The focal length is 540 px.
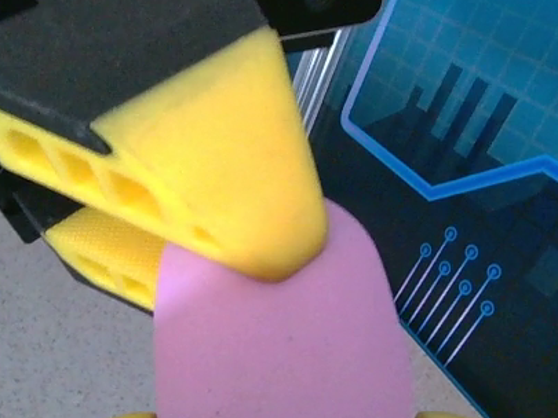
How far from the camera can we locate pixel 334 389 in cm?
8.0

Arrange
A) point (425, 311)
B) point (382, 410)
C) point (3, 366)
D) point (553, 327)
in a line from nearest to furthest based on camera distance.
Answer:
1. point (382, 410)
2. point (3, 366)
3. point (553, 327)
4. point (425, 311)

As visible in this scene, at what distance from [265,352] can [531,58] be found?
59.9 centimetres

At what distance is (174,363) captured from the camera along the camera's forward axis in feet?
0.27

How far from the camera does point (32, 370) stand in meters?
0.44

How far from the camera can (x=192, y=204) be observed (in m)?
0.08

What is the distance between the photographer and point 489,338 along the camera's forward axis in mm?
607

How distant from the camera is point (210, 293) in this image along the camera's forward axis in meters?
0.09

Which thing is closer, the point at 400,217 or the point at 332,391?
the point at 332,391

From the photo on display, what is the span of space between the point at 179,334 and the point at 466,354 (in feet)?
2.02

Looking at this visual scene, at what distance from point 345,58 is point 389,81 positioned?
0.11 metres

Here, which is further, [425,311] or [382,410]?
[425,311]

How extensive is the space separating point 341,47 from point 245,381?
80.0 cm

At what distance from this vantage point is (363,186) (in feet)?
2.58

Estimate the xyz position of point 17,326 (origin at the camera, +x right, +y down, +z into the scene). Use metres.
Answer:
(-0.232, 0.104, 0.470)

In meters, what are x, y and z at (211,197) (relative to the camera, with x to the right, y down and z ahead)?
(-0.010, -0.002, 0.083)

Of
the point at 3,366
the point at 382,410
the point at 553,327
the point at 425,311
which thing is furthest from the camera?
the point at 425,311

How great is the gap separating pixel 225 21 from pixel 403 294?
668mm

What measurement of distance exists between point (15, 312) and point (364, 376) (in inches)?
18.86

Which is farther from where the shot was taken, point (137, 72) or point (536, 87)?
point (536, 87)

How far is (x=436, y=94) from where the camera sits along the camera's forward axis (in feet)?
2.25

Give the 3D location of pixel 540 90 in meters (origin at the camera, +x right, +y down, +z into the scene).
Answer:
(0.276, -0.125, 0.573)

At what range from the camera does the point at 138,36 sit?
8.5 cm
